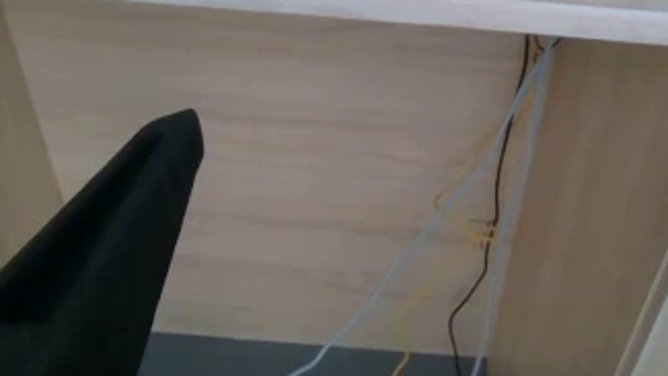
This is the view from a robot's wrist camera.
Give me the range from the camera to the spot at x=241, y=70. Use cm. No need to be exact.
101 cm
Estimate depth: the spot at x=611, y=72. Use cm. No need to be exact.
64 cm
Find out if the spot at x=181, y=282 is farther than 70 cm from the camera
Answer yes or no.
yes
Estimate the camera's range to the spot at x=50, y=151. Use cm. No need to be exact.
118 cm
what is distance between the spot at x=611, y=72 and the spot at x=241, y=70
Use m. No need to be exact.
0.56 m
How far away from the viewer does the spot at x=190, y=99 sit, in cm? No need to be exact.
106 cm
